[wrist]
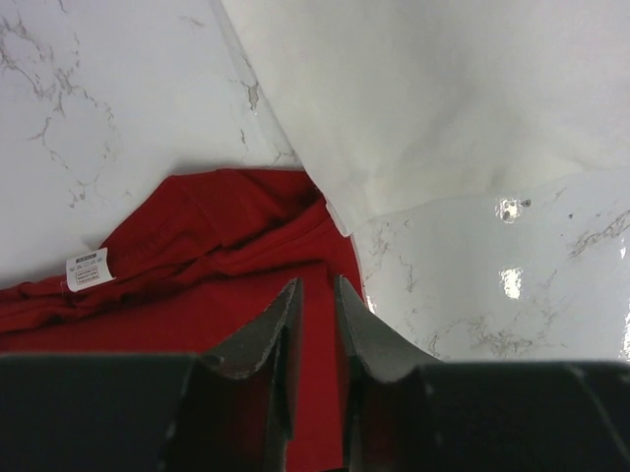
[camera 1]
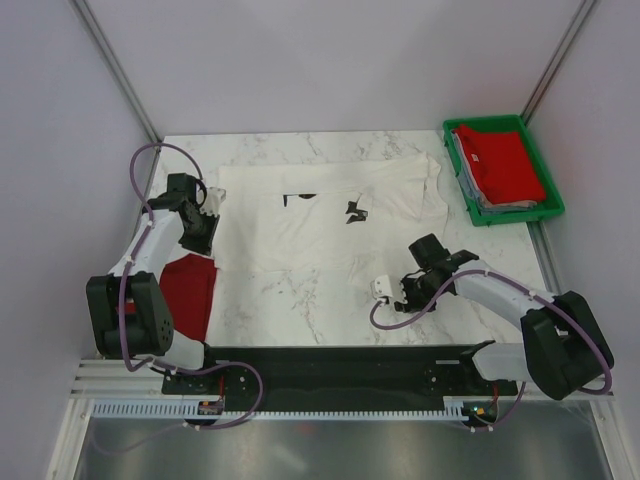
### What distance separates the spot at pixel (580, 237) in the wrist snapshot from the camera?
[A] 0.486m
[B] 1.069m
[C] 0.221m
C

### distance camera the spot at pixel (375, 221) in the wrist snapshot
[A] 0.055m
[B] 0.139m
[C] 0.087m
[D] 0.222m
D

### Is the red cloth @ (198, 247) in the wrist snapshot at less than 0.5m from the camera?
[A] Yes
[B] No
A

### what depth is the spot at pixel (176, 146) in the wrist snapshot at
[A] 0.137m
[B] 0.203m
B

